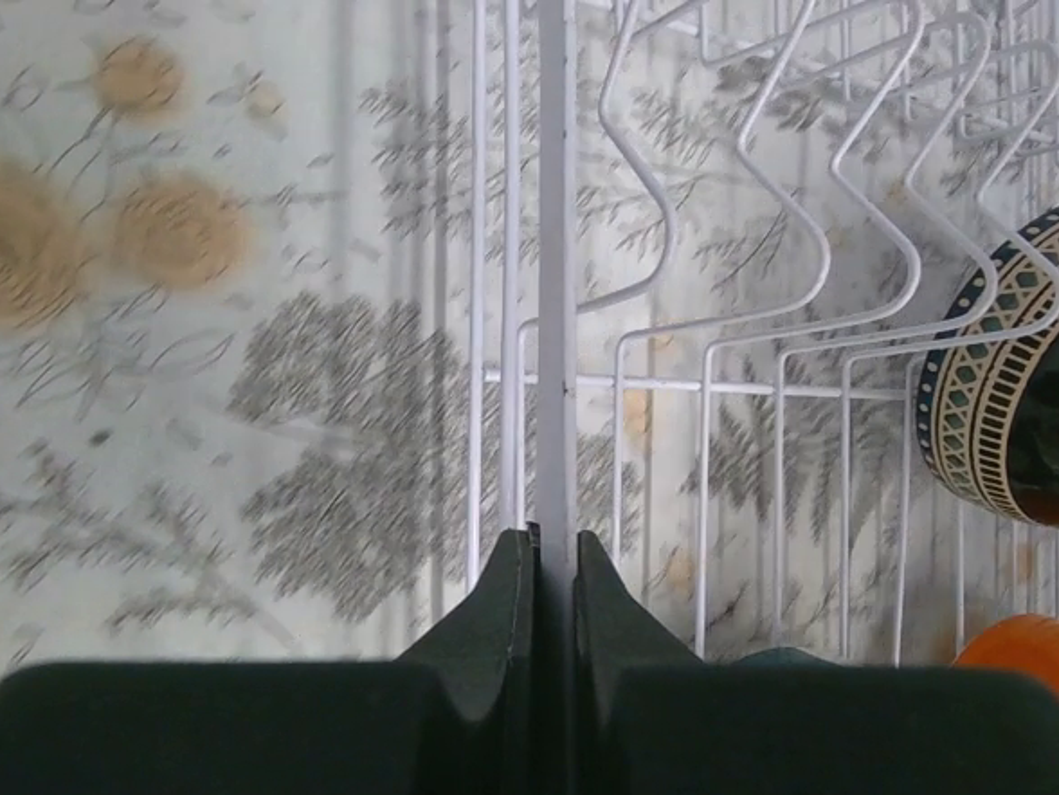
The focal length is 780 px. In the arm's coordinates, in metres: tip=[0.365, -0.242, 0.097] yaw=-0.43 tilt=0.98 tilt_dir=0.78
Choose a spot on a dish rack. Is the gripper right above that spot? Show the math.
Dish rack: at (977, 71)
Spot straight below the gripper: (425, 509)
Gap right in the image ~ 0.234 m
Gap up in the image ~ 0.176 m
Image right, in the arm's axes = (cos(yaw), sin(yaw)) = (cos(-0.43), sin(-0.43)) = (0.909, -0.417)
Image up, in the arm's axes = (-sin(yaw), cos(yaw)) = (0.417, 0.909)
Move = gap right * image right + gap up * image up = 0.234 * (0.909, -0.417) + 0.176 * (0.417, 0.909) = (0.286, 0.062) m
Goal = tip + move = (0.365, -0.242) + (0.286, 0.062) = (0.651, -0.180) m
Length of the move = sqrt(0.286**2 + 0.062**2) = 0.293 m
Lined up (within 0.02 m)? 0.293 >= 0.02, so no
